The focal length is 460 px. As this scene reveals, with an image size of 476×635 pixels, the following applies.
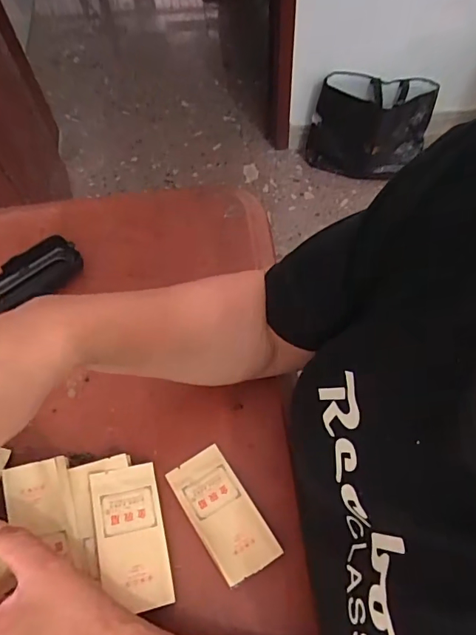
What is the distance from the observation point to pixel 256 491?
16.04 inches

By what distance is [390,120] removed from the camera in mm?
1346

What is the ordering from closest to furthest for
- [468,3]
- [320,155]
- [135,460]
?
1. [135,460]
2. [468,3]
3. [320,155]

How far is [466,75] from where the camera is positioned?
4.462 feet

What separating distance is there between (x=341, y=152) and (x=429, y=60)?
0.334m

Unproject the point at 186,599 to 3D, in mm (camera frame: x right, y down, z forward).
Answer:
(-40, 222, 355)

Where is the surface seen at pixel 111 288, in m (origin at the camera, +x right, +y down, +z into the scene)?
(-0.139, -0.031, 0.527)

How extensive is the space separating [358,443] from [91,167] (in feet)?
5.123

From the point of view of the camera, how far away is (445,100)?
1.427m

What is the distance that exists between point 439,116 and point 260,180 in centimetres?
60.2

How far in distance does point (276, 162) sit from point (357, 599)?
1.536 meters

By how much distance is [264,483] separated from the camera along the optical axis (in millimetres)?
411

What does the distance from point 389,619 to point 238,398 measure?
24.4 centimetres

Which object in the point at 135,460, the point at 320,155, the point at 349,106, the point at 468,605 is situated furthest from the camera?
the point at 320,155

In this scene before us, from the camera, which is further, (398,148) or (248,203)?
(398,148)

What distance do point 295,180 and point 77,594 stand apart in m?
1.473

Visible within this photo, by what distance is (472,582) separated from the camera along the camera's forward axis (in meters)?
0.184

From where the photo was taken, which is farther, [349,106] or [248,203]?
[349,106]

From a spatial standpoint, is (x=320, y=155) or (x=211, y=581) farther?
(x=320, y=155)

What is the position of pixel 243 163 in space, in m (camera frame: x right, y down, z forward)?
(0.023, -0.531, 1.639)

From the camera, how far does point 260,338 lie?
0.381 meters

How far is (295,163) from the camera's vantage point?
1605 mm

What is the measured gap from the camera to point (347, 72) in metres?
1.353
